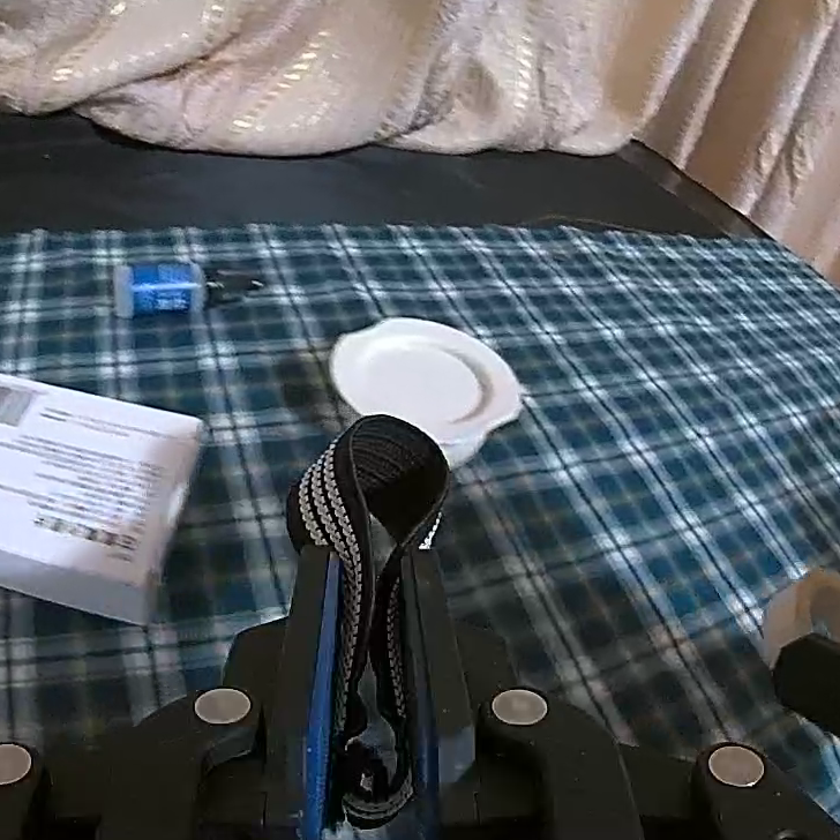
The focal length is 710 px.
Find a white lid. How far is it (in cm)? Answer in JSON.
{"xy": [429, 374], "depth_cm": 24.8}
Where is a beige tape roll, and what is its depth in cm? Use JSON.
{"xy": [820, 602], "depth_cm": 14.4}
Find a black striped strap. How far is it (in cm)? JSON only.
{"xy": [384, 473], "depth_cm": 13.9}
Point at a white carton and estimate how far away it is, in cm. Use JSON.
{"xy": [19, 484], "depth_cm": 17.6}
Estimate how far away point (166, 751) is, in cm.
7.0
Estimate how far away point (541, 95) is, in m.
0.483
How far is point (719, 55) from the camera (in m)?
0.543
